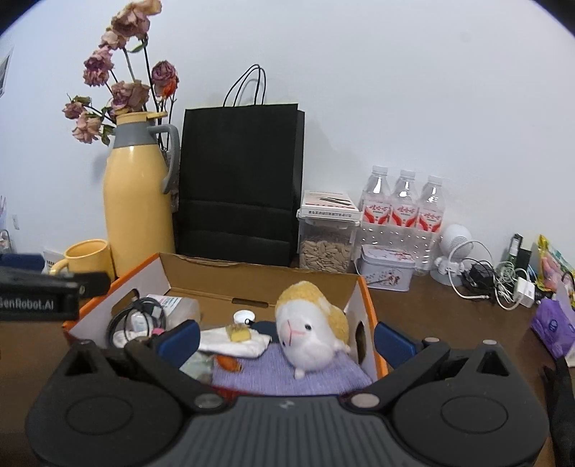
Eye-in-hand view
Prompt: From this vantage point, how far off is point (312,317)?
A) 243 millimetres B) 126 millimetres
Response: A) 243 millimetres

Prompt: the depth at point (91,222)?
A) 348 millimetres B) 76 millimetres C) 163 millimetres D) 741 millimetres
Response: D) 741 millimetres

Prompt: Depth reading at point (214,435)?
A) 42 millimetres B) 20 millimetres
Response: A) 42 millimetres

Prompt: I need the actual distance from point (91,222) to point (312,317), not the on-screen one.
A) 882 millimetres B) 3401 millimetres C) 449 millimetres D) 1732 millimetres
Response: A) 882 millimetres

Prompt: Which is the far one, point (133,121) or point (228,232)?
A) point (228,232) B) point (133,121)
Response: A) point (228,232)

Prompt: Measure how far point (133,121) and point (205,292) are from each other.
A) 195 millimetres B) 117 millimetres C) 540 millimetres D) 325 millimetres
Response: D) 325 millimetres

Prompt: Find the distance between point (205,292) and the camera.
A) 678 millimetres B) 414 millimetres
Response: B) 414 millimetres

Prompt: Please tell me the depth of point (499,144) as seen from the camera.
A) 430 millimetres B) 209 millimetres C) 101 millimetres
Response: A) 430 millimetres

